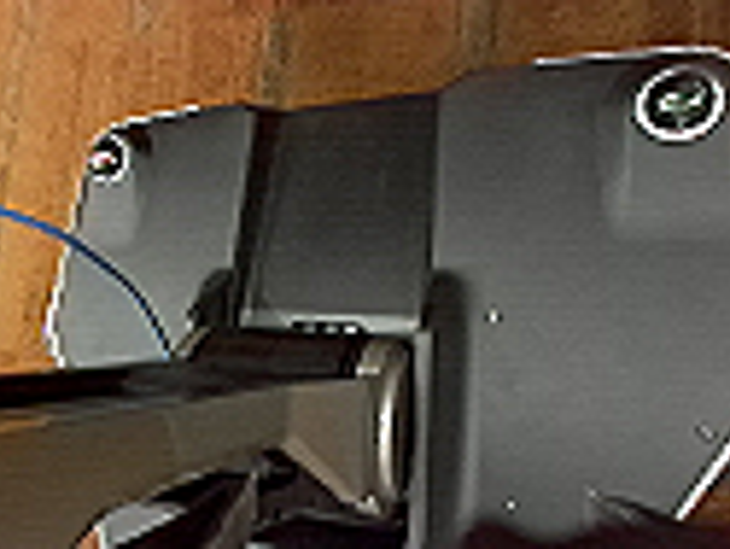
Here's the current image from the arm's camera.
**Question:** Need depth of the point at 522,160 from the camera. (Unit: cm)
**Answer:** 41.5 cm

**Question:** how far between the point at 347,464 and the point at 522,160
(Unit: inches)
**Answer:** 10.2 in

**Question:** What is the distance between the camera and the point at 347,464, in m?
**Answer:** 0.325 m

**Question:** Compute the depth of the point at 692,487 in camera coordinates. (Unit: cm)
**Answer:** 35.3 cm

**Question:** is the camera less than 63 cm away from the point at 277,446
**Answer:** Yep

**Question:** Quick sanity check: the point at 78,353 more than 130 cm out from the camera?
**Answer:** Nope

